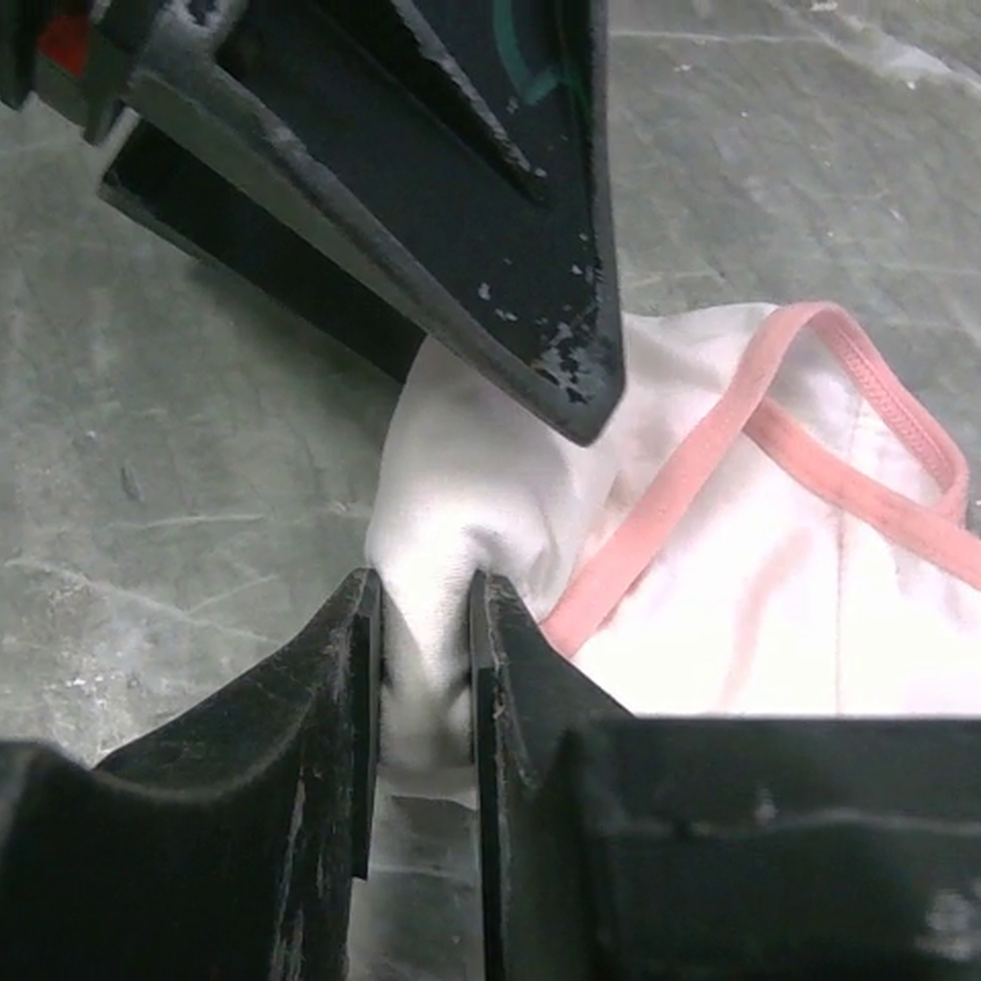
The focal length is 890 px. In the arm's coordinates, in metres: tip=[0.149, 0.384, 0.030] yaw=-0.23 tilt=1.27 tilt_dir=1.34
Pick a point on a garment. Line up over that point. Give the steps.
Garment: at (744, 563)
Where the gripper would land: (435, 597)
Gap right in the picture ≈ 0.058 m
Gap up in the picture ≈ 0.012 m
Picture right, in the arm's axes = (cos(yaw), sin(yaw)) = (cos(-0.23), sin(-0.23)) = (0.974, -0.228)
Picture up, in the arm's axes = (-sin(yaw), cos(yaw)) = (0.228, 0.974)
Move = gap right * picture right + gap up * picture up = 0.058 * (0.974, -0.228) + 0.012 * (0.228, 0.974) = (0.059, -0.002) m
Target = tip + move = (0.149, 0.384) + (0.059, -0.002) = (0.208, 0.382) m
Length of the move = sqrt(0.059^2 + (-0.002)^2) = 0.059 m
Lined up to begin with (within 0.02 m)? 0.059 >= 0.02, so no
